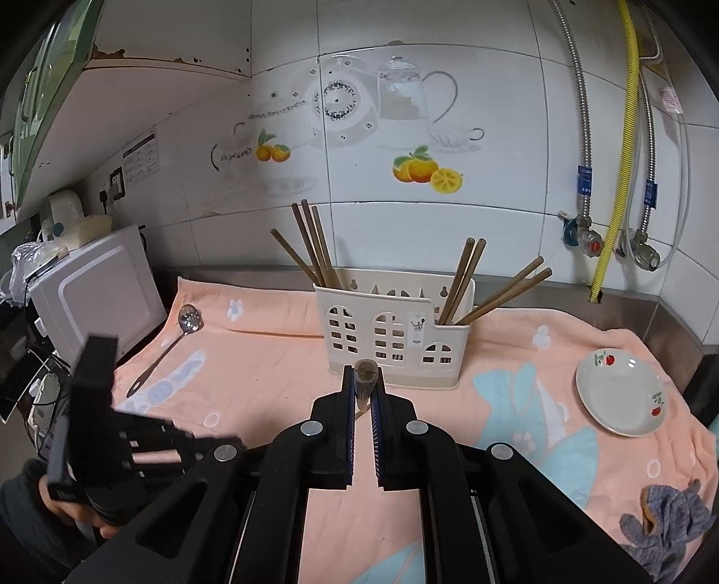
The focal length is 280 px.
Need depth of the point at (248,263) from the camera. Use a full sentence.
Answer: From the lens, the point at (248,263) is about 50.5 cm away.
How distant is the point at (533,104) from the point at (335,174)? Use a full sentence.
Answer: The vector from the point at (335,174) to the point at (533,104) has a length of 31.9 cm.
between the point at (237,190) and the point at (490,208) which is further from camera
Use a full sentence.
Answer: In terms of distance to the camera, between the point at (237,190) and the point at (490,208) the larger belongs to the point at (237,190).
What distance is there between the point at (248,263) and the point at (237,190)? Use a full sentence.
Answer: The actual distance between the point at (248,263) and the point at (237,190) is close to 14.5 cm.
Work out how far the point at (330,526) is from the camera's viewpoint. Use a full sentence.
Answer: Measured from the camera, the point at (330,526) is 20.5 cm away.
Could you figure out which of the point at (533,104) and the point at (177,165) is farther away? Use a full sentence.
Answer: Given the point at (533,104) and the point at (177,165), the farther one from the lens is the point at (177,165).
